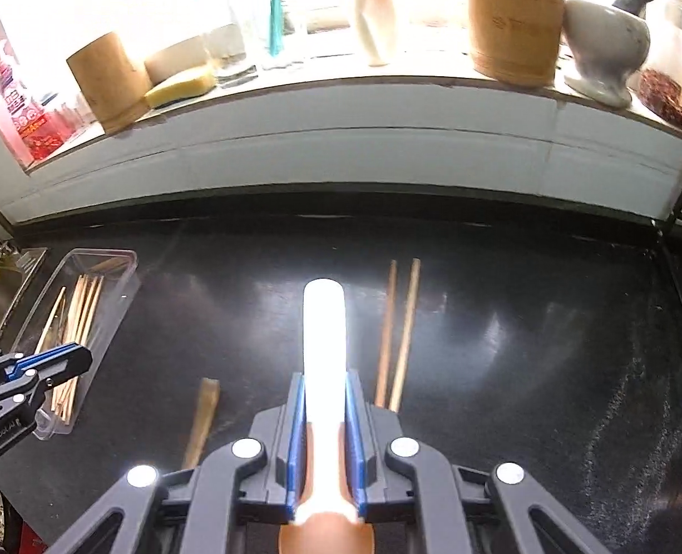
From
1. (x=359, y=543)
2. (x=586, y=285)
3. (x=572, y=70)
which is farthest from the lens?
(x=586, y=285)

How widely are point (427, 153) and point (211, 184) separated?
0.952ft

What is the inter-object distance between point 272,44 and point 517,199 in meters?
0.323

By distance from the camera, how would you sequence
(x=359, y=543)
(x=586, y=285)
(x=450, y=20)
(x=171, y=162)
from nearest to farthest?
1. (x=359, y=543)
2. (x=450, y=20)
3. (x=586, y=285)
4. (x=171, y=162)

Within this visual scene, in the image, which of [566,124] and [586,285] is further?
[586,285]

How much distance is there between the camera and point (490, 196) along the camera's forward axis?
1.171 ft

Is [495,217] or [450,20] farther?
[495,217]

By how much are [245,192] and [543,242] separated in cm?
37.8

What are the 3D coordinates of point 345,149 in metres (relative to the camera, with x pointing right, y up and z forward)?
(0.006, 0.143, 0.364)

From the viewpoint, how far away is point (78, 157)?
16.68 inches

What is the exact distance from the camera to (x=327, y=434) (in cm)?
10.1

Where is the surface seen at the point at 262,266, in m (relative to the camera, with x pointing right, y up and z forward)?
(-0.092, 0.013, 0.393)

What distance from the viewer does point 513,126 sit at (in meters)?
0.291

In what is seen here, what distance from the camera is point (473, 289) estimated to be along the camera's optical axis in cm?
33.1

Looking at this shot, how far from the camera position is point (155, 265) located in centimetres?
43.2

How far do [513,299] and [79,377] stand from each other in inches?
20.42

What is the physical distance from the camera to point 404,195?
1.252 ft

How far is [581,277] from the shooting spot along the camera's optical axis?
0.317 metres

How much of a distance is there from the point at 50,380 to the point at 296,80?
337 mm

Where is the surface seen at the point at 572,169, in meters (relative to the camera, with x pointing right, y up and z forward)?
(0.258, 0.123, 0.303)

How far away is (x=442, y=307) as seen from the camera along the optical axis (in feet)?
1.063

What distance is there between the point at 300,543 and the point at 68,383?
41.8 centimetres

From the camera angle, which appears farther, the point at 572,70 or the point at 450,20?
the point at 450,20
